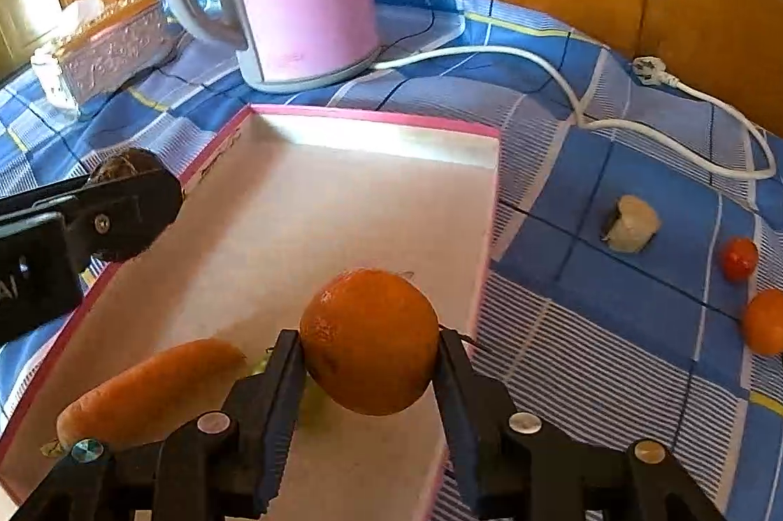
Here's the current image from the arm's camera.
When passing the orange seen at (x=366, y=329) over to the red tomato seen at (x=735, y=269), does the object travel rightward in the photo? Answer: yes
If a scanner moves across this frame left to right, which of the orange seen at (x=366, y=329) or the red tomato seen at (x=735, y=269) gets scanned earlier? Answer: the orange
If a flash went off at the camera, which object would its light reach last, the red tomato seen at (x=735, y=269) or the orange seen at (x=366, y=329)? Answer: the red tomato
